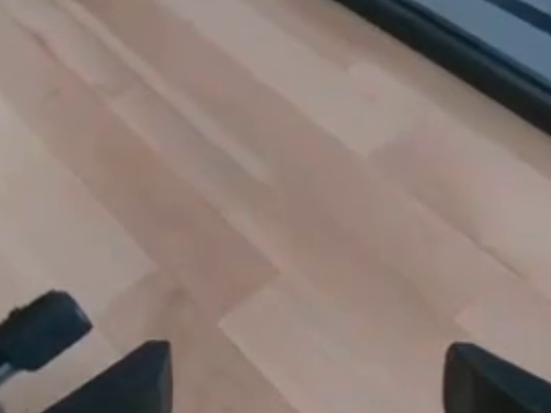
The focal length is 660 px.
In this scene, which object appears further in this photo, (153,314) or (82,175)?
(82,175)

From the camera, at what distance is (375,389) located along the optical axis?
0.318 meters

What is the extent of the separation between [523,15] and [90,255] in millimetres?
1892

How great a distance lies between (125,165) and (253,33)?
0.149 meters

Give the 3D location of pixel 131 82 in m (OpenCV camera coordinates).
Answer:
(-0.099, -0.084, 0.459)

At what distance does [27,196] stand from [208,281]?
12.9 centimetres

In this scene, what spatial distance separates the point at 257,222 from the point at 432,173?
0.111 m

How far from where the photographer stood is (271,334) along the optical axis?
337mm

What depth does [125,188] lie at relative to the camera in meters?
0.399

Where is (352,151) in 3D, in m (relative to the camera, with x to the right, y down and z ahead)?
(0.047, -0.033, 0.418)

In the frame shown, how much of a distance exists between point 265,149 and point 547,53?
167.7 centimetres

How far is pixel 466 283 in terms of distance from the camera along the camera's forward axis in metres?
0.357

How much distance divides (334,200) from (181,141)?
106 millimetres

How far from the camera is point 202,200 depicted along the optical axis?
39.3 centimetres

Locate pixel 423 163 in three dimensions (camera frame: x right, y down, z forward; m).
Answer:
(0.090, -0.025, 0.412)

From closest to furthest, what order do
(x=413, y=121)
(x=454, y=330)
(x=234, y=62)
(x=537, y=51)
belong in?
(x=454, y=330) < (x=413, y=121) < (x=234, y=62) < (x=537, y=51)

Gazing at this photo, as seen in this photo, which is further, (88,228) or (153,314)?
(88,228)

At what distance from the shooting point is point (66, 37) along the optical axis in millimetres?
490

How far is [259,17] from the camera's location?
50.3 centimetres

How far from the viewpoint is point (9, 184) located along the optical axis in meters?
0.402

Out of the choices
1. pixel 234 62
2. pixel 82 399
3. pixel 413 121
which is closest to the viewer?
pixel 82 399

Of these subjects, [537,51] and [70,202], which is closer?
[70,202]

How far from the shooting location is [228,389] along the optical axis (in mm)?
317
